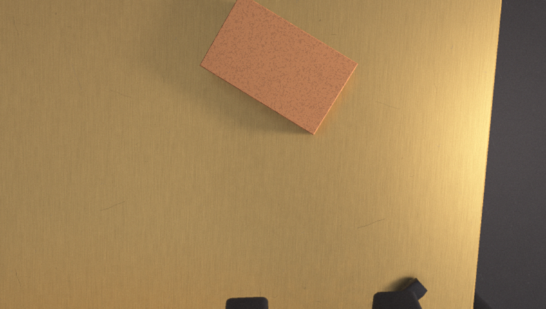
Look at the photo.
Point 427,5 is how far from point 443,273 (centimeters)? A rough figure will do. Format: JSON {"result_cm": 24}
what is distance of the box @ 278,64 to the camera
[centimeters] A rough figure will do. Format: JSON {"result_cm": 32}
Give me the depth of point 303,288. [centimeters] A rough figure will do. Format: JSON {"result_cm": 36}
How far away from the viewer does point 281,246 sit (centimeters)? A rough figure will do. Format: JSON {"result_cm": 36}
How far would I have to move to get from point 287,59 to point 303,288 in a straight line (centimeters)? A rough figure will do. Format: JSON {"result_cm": 21}
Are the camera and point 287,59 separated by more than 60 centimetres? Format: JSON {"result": false}
